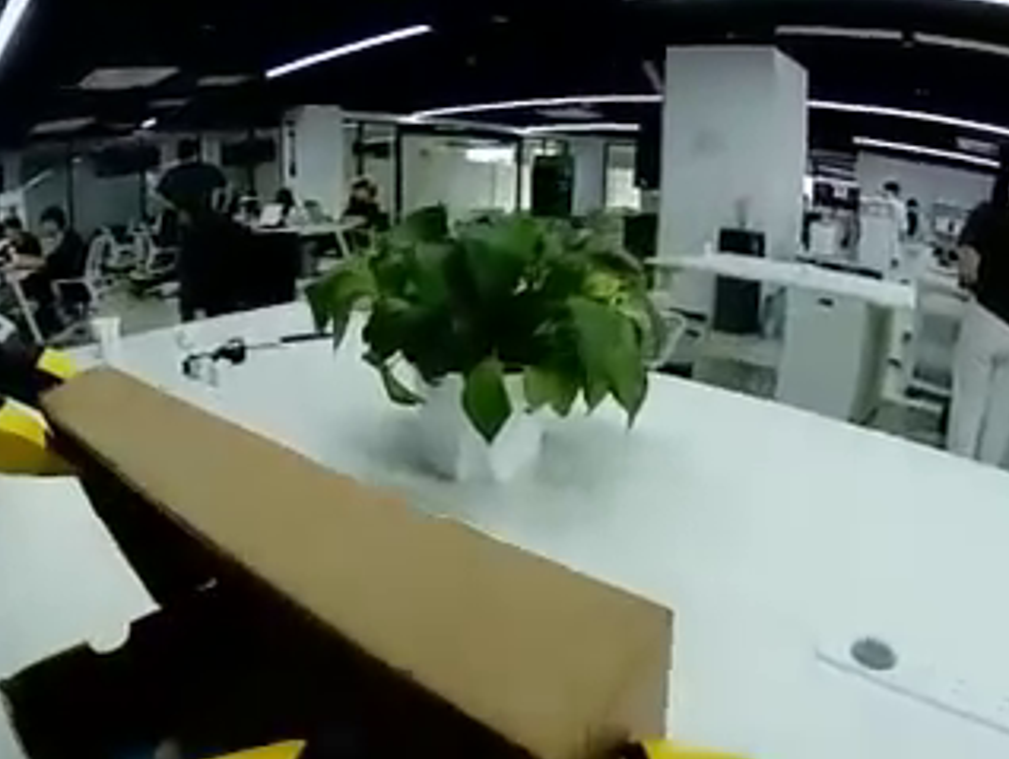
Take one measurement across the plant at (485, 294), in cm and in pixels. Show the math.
True size ≈ 18.8 cm
Endpoints: (472, 422), (493, 220)
Size in pixels = √((493 − 472)² + (422 − 220)²) = 203 px
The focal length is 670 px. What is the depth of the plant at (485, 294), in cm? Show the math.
Distance from the camera = focal length × true size ÷ size in pixels = 670 × 18.8 ÷ 203 = 62.0 cm
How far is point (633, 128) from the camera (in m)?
5.435
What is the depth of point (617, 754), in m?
0.109
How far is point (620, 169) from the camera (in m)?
5.571
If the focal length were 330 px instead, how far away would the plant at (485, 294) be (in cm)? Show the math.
Distance from the camera = focal length × true size ÷ size in pixels = 330 × 18.8 ÷ 203 = 30.6 cm
